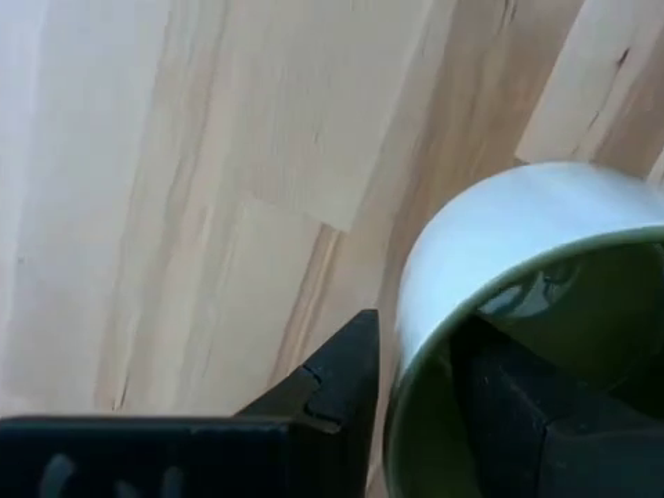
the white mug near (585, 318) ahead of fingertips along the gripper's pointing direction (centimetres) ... 4
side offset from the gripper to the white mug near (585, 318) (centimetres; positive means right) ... 6
